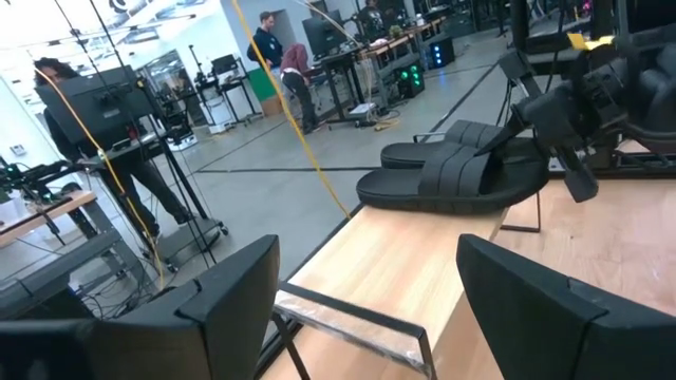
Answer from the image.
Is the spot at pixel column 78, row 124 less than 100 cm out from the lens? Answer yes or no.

No.

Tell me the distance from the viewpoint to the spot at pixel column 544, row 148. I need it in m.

Around 0.369 m.

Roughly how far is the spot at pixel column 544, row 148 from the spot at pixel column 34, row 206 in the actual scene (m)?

My estimate is 2.583 m.

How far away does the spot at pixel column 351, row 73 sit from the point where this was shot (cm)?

Somewhere near 490.5 cm.

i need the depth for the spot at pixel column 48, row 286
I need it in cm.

About 184.6 cm.

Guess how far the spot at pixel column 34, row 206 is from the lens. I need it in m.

Somewhere near 1.979 m.

